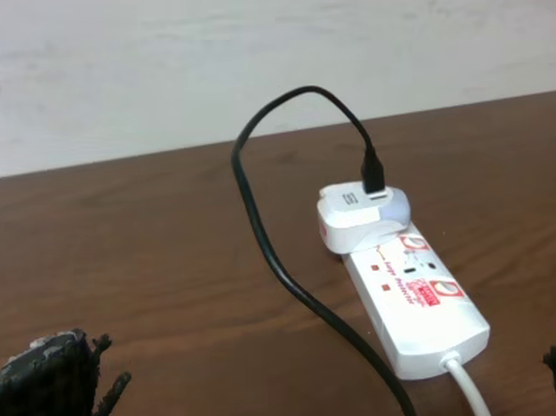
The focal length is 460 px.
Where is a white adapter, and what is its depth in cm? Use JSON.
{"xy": [364, 218], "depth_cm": 34.1}
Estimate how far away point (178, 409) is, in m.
0.276
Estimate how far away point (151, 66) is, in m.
0.549
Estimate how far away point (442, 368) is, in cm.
27.5
